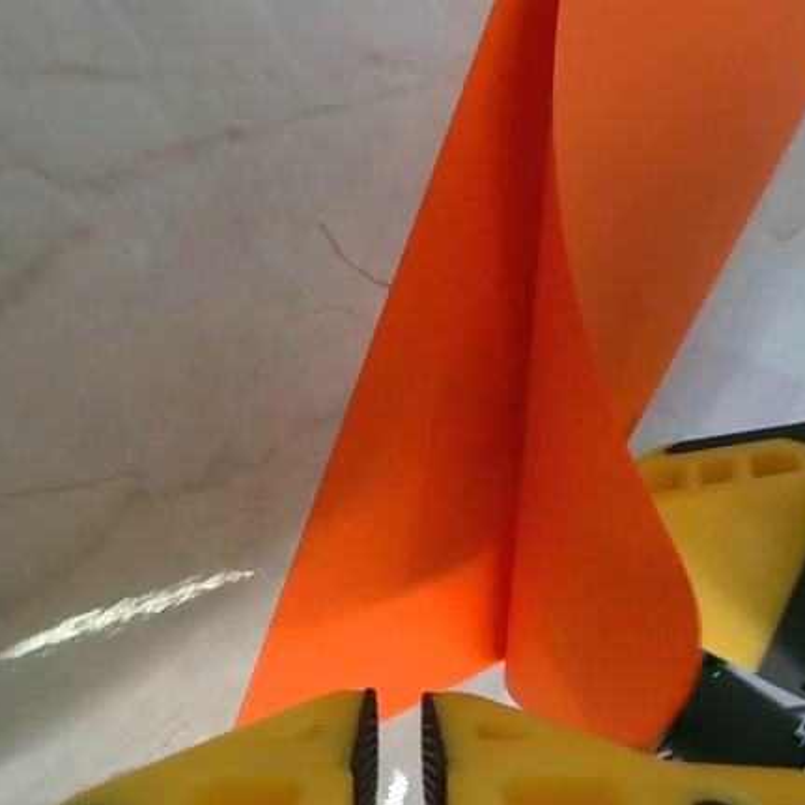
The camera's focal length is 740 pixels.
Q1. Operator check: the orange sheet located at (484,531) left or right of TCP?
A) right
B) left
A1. A)

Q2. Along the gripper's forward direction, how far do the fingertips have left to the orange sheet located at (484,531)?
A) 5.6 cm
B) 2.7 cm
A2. A)

